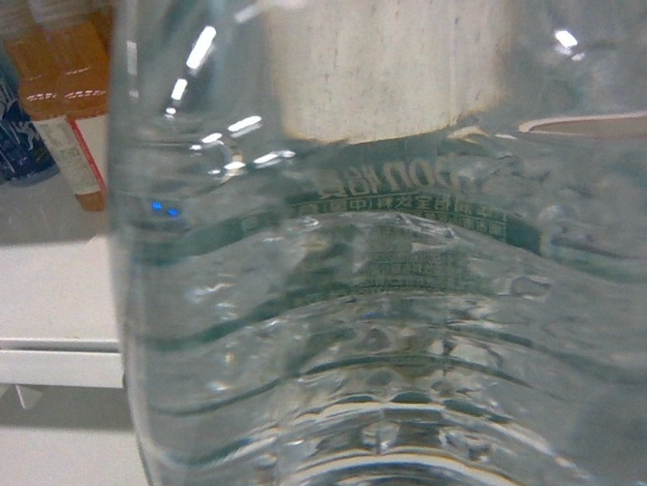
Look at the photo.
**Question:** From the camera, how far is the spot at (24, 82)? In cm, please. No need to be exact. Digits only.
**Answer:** 45

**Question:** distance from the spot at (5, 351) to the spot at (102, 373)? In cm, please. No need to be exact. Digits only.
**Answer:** 8

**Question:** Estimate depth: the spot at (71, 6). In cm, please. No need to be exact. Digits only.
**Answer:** 40

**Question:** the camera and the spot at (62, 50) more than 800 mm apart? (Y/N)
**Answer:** N

